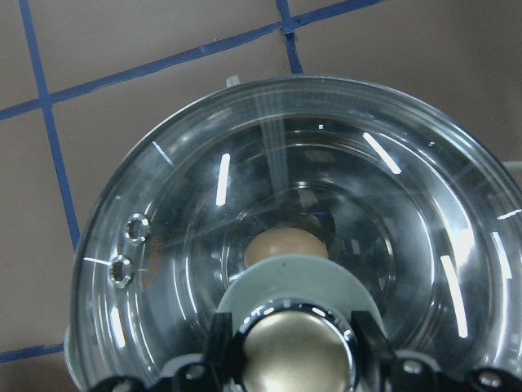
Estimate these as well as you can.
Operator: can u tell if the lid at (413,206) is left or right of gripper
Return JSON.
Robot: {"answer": "right"}
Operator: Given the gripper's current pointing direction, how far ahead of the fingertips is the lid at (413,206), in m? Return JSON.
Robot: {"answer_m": 0.065}
